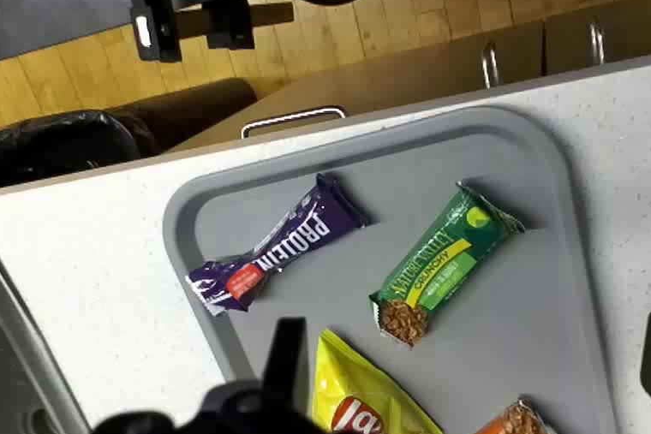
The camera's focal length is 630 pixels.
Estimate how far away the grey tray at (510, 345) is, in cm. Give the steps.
Physical span ≈ 30.1 cm
Edge pixels: (213, 350), (588, 279)
Span in the image = √((588 - 213)² + (350 - 279)²) = 382 px
Depth = focal length × physical span / span in the image = 630 × 30.1 / 382 = 49.6 cm
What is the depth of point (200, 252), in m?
0.504
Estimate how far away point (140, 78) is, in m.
1.436
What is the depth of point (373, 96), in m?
0.813
